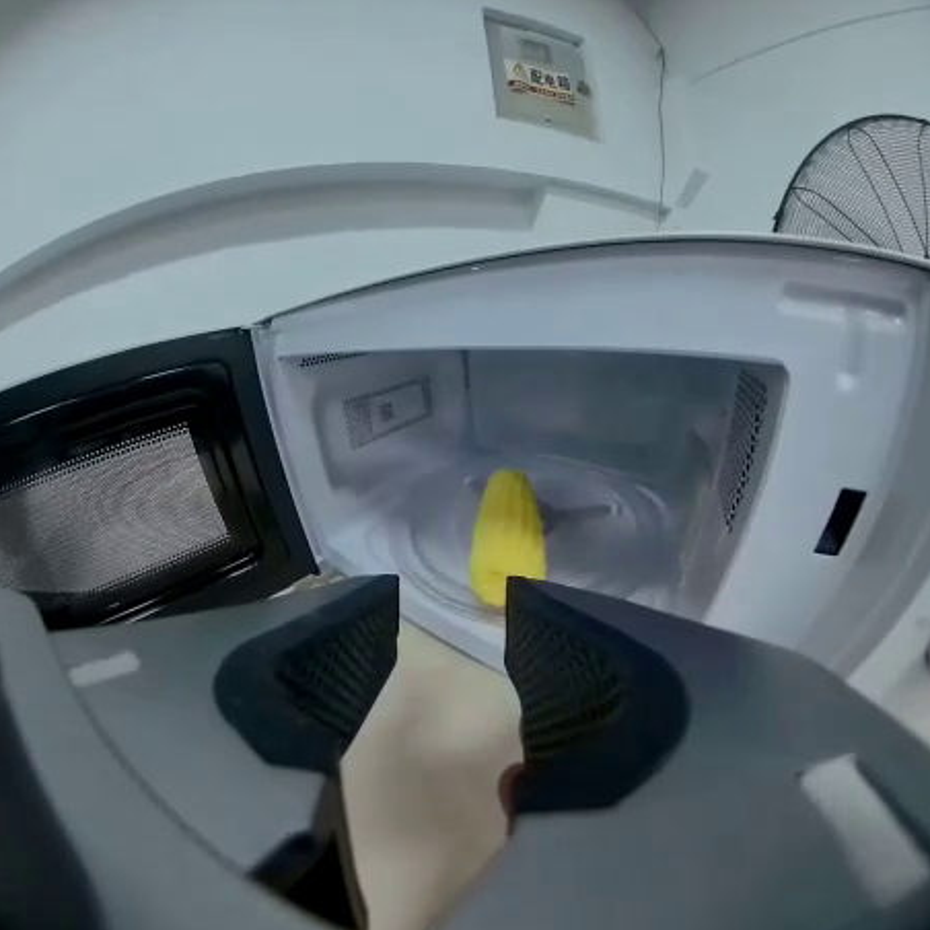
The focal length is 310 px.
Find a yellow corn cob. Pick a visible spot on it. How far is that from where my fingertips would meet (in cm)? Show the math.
Where the fingertips would meet: pixel (439, 577), depth ~ 10.7 cm
Yellow corn cob: pixel (507, 533), depth ~ 19.1 cm
Ahead = object depth - fingertip depth = 19.1 - 10.7 = 8.4 cm
Right of the fingertips ~ 3.8 cm
Down from the fingertips ~ 1.2 cm
Distance = sqrt(ahead**2 + right**2 + down**2) = sqrt(8.4**2 + 3.8**2 + 1.2**2) = 9.3 cm
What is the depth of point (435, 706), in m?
0.169
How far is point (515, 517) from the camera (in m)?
0.208
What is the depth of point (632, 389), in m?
0.314
